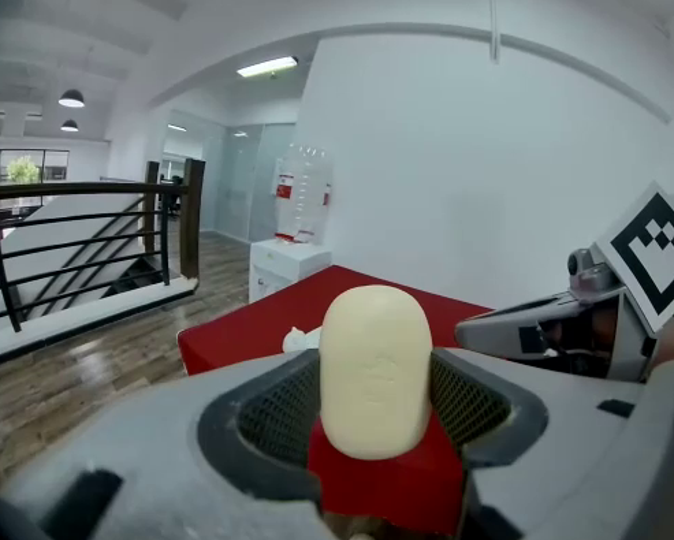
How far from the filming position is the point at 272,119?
10.610ft

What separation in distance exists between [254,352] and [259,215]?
12.134ft

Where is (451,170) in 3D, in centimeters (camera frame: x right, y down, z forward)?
(50.5, -44.9, 76.5)

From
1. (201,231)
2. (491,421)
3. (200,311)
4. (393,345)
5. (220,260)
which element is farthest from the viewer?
(201,231)

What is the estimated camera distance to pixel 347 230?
103.4cm

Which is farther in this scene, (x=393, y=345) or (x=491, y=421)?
(x=393, y=345)

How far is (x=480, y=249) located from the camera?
2.575ft

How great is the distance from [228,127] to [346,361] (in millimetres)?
5253

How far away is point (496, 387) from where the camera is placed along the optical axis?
46 millimetres

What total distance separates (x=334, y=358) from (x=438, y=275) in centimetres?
93.2

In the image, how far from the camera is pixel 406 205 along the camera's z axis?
88.7 centimetres

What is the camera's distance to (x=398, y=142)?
2.746ft

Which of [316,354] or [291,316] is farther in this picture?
[291,316]

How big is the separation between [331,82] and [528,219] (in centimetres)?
125.8

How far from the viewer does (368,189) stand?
94.6cm

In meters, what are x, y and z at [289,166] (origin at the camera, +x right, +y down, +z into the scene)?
(-0.219, -0.444, 0.835)

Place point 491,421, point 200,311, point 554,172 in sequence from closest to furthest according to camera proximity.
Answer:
1. point 491,421
2. point 554,172
3. point 200,311

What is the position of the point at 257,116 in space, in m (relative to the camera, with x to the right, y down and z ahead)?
(-1.641, -2.873, 3.332)

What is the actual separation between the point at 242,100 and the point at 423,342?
16.597 ft

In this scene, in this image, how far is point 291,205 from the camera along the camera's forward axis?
2.881 feet

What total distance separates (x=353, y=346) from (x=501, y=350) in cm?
11.4

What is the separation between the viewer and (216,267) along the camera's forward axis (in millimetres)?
2710

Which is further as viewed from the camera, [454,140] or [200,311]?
[200,311]
